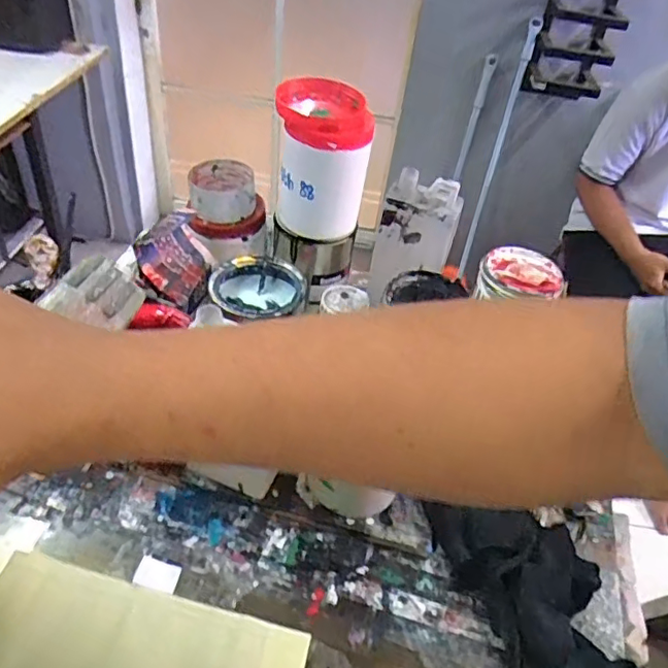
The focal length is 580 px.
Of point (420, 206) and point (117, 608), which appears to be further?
point (420, 206)

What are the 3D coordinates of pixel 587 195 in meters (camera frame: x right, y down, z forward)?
(0.692, -0.379, 1.591)

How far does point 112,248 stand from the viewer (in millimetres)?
2482

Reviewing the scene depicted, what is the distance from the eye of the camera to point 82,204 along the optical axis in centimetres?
229.6

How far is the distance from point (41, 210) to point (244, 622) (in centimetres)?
180.5

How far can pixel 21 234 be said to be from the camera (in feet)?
6.126

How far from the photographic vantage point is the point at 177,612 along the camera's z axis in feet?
1.779

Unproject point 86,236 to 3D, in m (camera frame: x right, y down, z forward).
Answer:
(-1.017, -0.400, 2.387)

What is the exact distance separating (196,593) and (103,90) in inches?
71.43

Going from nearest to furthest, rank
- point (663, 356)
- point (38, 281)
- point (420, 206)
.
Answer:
1. point (663, 356)
2. point (38, 281)
3. point (420, 206)

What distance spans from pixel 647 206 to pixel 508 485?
1601 millimetres

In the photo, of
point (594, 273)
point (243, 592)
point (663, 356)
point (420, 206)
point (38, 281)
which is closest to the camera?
point (663, 356)

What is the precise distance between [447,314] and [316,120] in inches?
17.82

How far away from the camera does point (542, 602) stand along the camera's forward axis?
1.922ft

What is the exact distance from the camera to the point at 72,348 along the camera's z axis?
20.5 centimetres

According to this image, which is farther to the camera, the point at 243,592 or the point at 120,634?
the point at 243,592

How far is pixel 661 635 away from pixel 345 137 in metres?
1.381

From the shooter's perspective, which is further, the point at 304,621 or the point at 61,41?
the point at 61,41

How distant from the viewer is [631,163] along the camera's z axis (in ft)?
4.986

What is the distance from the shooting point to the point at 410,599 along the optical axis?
586 millimetres

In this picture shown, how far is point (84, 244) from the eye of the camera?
228.8 centimetres

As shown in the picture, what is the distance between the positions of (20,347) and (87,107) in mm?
2042

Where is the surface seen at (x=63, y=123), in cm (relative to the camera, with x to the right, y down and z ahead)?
(-91.7, -71.4, 197.2)
